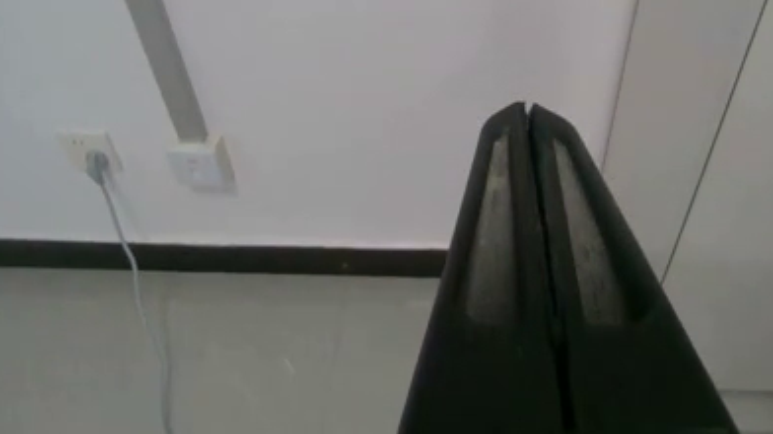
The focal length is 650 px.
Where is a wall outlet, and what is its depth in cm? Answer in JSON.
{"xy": [198, 158], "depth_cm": 73.2}
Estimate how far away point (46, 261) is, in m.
0.871
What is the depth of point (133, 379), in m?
0.799
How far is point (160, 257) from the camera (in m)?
0.869
